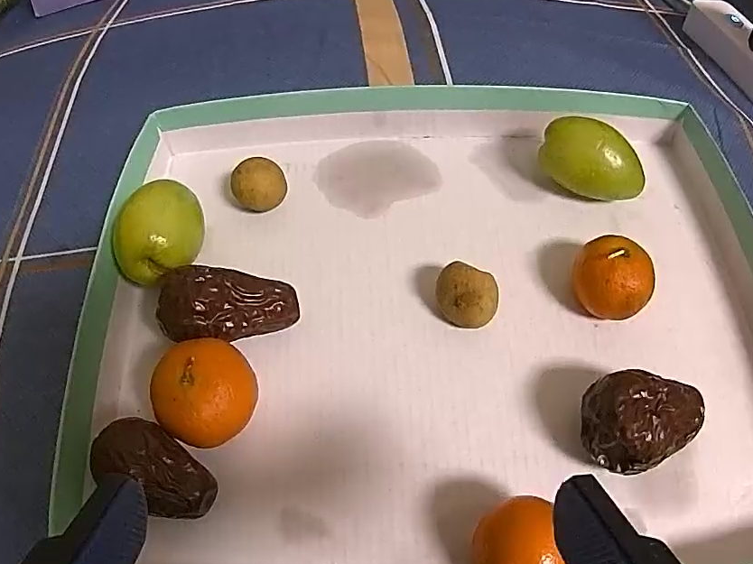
Input: What gripper opening do I need for the small tan longan at pixel <258, 184>? Report lengths in m. Return JSON.
Output: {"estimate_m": 0.026}
Input: Depth-wise, the small tan longan at pixel <258, 184> or the long brown date at pixel <227, 303>: which comes first? Return JSON.
Output: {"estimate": "long brown date"}
Input: Could you tell me how far apart the small tan longan at pixel <258, 184> and the long brown date at pixel <227, 303> really are? Report lengths in m. Return JSON.
Output: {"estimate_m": 0.064}
Input: Which is farther from the spot the photo was taken from, the wrinkled dark date at pixel <642, 420> or the small orange at pixel <612, 276>? Return JSON.
Output: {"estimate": "small orange"}
